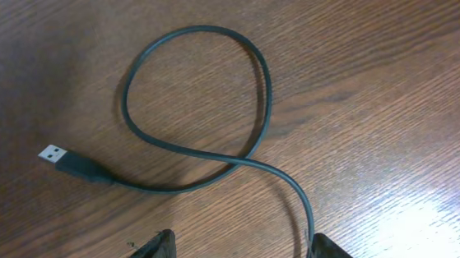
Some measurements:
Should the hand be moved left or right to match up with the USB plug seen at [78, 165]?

Left

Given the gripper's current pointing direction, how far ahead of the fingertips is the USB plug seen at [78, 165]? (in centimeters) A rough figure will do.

About 9 cm

